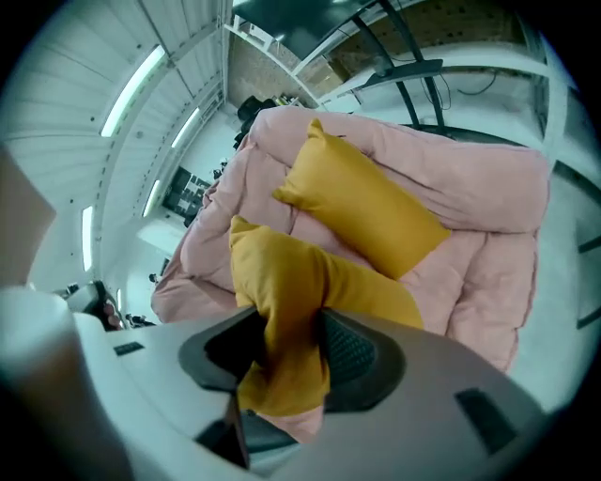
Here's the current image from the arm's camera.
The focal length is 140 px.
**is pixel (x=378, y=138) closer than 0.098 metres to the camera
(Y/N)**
N.

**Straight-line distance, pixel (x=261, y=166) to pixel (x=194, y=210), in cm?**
569.7 centimetres.

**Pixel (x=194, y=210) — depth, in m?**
4.663 metres.

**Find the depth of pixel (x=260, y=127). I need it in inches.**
12.7 inches.

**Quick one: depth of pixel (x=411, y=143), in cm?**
20.1 centimetres.

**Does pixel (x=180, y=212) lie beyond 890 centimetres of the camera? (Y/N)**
N.

